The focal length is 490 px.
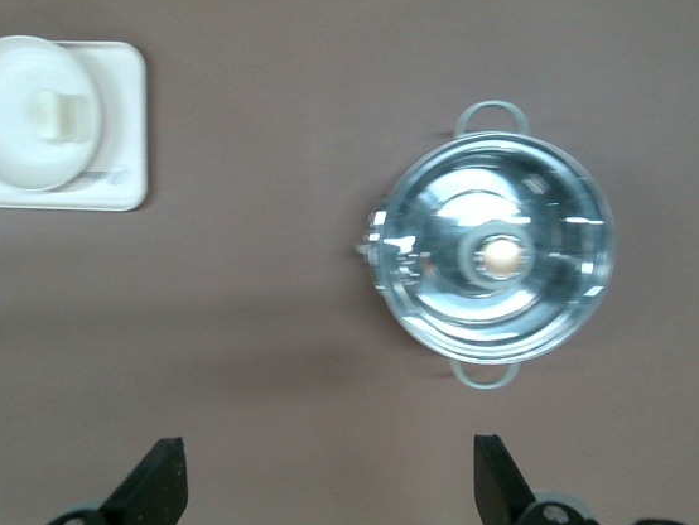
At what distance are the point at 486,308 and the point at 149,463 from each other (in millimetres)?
516

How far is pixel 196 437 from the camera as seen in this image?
2.301 feet

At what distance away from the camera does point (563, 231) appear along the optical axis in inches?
21.54

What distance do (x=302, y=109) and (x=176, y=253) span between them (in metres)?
0.260

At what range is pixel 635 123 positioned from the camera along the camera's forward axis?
59.5cm

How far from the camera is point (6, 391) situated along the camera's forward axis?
28.60 inches

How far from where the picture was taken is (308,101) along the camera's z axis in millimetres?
635

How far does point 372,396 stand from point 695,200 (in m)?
0.486

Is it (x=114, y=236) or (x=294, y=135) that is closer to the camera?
(x=294, y=135)

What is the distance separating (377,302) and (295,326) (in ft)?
0.384

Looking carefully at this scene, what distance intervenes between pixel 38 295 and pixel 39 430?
20.3cm

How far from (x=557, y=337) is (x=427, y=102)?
32.6 centimetres

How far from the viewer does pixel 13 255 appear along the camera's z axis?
0.703 meters

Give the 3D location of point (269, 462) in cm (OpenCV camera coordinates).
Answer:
(-11.4, 28.5, 69.4)

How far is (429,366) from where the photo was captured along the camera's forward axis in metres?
0.655

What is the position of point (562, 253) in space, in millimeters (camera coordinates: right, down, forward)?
(243, -11, 550)

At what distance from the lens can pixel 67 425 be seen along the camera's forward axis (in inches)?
28.39

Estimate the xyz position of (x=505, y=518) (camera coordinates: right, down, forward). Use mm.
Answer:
(37, 61, 114)

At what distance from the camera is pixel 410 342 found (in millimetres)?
654

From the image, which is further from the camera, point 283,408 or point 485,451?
point 283,408

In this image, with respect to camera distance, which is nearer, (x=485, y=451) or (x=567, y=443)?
(x=485, y=451)
